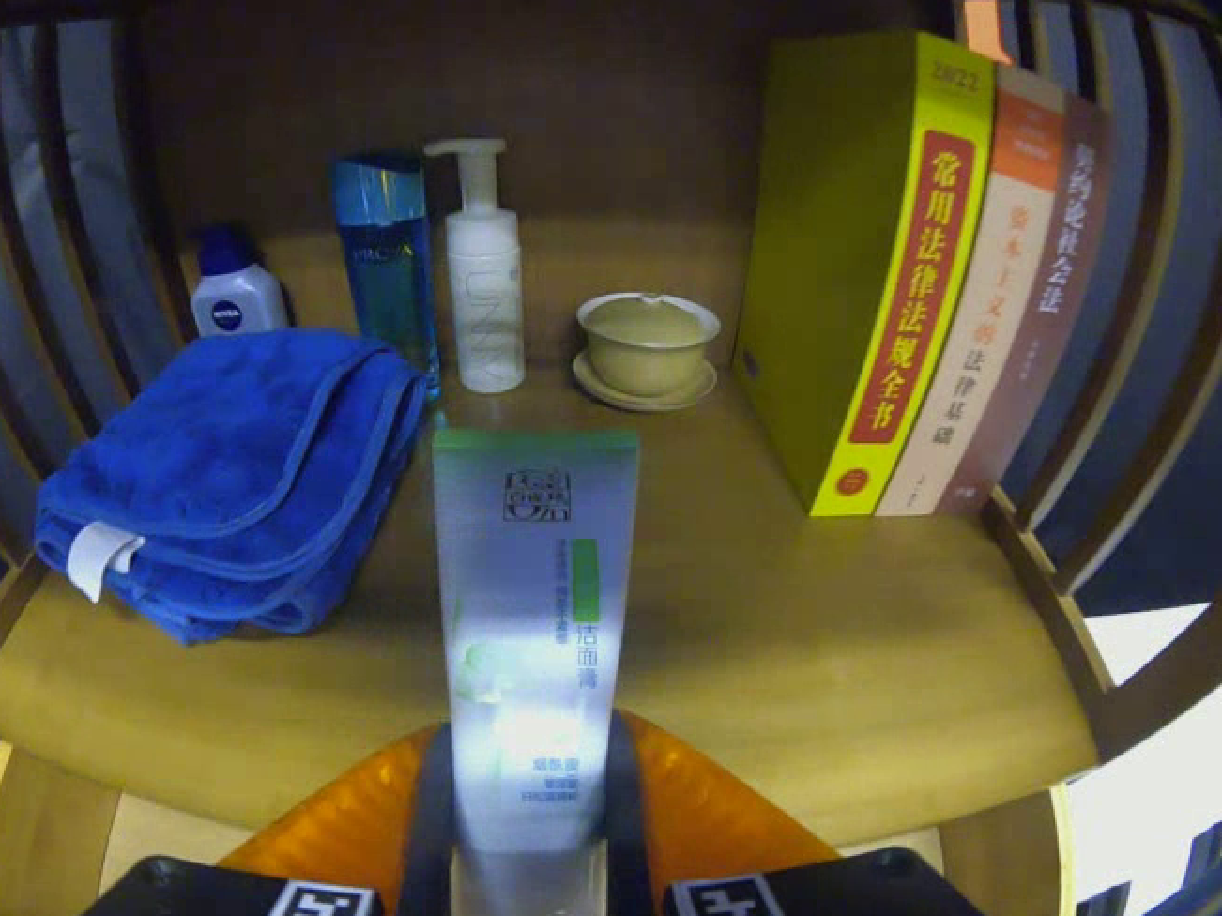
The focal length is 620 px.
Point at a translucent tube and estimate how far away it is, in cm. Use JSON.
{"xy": [532, 635], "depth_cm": 11.3}
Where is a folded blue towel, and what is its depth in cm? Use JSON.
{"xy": [235, 472], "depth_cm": 23.8}
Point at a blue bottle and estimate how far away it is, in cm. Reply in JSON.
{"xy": [385, 248], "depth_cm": 31.9}
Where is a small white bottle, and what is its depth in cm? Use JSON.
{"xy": [235, 291], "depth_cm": 36.2}
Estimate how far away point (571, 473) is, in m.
0.110
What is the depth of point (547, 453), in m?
0.109
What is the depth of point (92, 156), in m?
0.254
